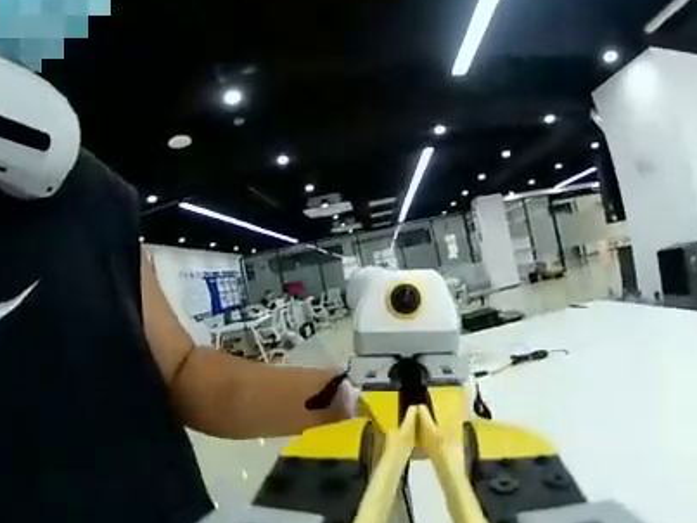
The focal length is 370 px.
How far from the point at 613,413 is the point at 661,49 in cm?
312.8

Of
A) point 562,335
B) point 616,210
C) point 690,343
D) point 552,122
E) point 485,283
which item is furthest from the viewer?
point 485,283

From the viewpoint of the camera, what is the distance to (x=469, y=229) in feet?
16.415

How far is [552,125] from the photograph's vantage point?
12.160ft

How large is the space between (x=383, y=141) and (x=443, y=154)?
1.004 meters

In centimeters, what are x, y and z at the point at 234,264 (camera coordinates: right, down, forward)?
(-185.6, 4.1, 569.3)

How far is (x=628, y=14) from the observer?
5.424 feet

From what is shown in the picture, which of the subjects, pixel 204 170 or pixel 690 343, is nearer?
pixel 690 343

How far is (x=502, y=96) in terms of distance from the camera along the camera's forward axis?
10.117ft

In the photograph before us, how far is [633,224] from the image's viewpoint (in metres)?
2.597

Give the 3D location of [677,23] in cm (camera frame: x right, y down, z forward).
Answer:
(252.2, -201.7, 152.9)

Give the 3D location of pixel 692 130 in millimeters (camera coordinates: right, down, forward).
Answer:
(2584, -1056, 1715)

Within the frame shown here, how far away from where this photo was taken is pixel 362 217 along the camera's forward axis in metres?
5.272

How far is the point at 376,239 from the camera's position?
5.207 metres

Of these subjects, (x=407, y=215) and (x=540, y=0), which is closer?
(x=540, y=0)

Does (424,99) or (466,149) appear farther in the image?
(466,149)

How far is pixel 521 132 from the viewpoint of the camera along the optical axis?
12.746 ft

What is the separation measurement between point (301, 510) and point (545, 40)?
317.7 cm

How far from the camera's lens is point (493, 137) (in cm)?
404.8

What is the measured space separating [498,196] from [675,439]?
492.4cm

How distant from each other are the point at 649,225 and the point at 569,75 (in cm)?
161.5

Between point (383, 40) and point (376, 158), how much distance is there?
6.954ft

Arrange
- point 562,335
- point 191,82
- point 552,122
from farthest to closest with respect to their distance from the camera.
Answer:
point 552,122 → point 191,82 → point 562,335
